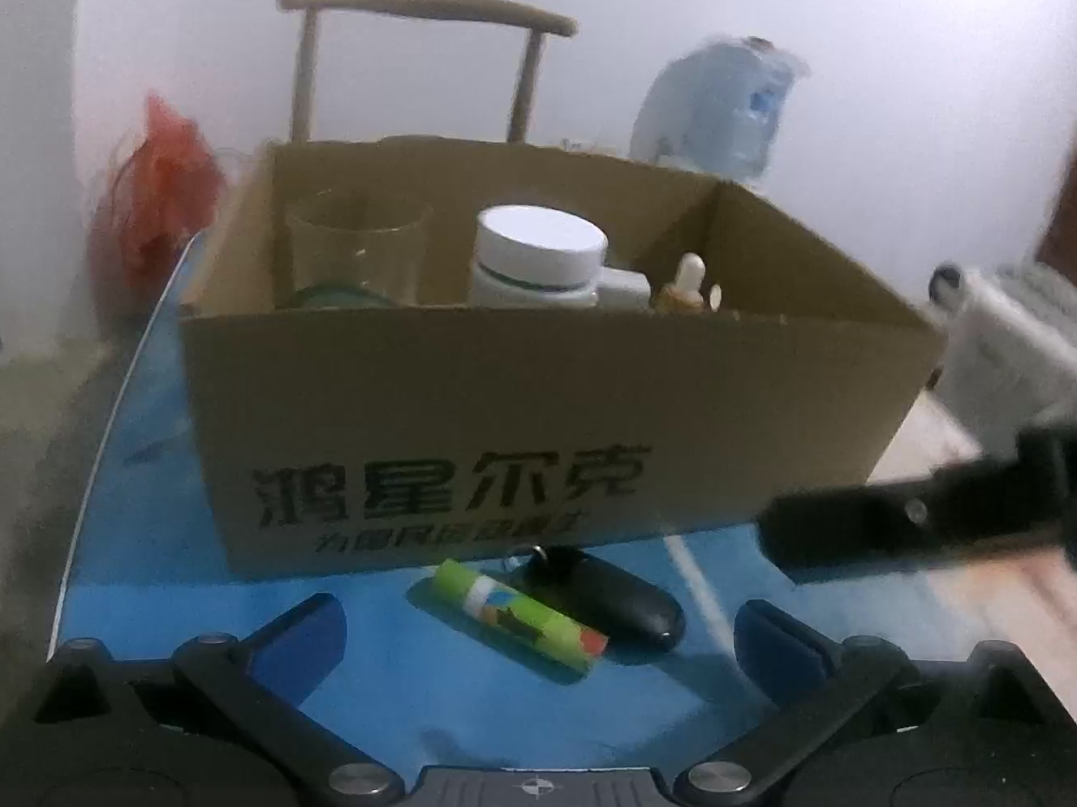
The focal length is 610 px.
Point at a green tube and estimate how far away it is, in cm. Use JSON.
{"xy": [519, 627], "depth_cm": 20.7}
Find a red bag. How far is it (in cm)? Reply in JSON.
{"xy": [157, 193], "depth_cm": 83.3}
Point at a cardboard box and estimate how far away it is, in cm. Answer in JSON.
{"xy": [539, 379], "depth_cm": 18.0}
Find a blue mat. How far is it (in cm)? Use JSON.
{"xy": [376, 680], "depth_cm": 19.7}
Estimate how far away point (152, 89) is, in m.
0.986
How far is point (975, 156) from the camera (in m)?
1.618
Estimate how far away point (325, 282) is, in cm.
26.8
